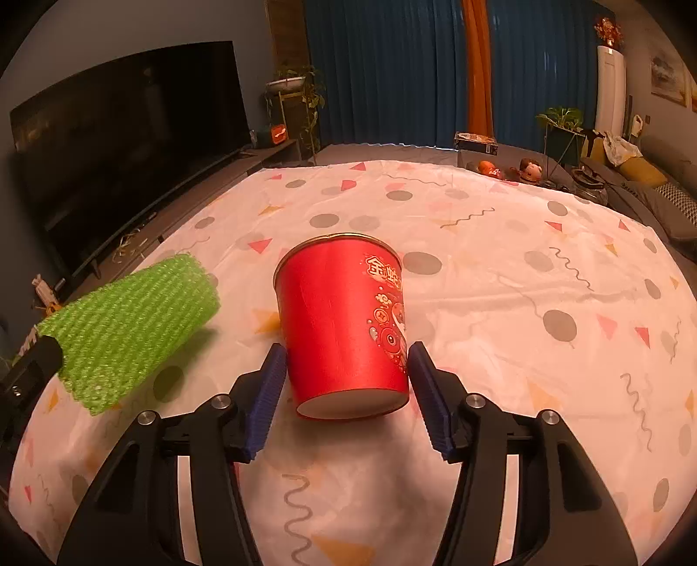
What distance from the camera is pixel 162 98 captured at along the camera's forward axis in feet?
2.888

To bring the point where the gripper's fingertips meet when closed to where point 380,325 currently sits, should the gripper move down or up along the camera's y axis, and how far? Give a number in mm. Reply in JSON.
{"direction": "up", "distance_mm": 19}

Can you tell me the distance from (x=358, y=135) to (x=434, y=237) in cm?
308.6

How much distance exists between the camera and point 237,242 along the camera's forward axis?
0.905 feet

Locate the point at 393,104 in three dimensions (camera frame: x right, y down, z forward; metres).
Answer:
(0.508, -1.986, 2.443)

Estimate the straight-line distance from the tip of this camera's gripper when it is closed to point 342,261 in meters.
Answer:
0.048

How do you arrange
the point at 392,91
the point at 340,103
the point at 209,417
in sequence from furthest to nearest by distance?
the point at 340,103 → the point at 392,91 → the point at 209,417

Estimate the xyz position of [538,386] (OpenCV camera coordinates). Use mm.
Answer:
(117, 62, 126)

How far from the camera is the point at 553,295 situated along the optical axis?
17.4 cm

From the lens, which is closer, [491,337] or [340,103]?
[491,337]

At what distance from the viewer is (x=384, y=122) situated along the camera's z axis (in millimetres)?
2618

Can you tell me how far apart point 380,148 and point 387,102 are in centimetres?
55.8

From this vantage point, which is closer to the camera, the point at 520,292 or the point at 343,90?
the point at 520,292

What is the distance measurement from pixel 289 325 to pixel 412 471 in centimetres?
9.6

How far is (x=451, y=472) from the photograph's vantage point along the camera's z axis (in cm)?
10.3

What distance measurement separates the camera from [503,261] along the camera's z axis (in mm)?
211

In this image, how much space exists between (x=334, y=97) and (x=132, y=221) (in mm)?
2608

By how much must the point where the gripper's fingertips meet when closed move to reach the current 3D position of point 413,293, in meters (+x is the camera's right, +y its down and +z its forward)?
(0.048, -0.031, 0.066)

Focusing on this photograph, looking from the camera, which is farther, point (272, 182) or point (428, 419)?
point (272, 182)

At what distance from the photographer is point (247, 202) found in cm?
35.8

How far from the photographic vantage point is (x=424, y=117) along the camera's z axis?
95.45 inches

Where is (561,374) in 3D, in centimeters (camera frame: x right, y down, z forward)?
(13.9, 5.8, 12.6)

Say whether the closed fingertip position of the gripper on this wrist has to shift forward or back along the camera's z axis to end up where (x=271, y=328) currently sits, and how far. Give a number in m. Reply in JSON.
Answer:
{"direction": "forward", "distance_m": 0.055}

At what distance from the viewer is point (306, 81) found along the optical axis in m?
1.663

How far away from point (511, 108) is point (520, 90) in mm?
260

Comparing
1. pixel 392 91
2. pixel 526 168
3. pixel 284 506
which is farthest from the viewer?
pixel 392 91

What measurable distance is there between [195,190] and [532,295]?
1561mm
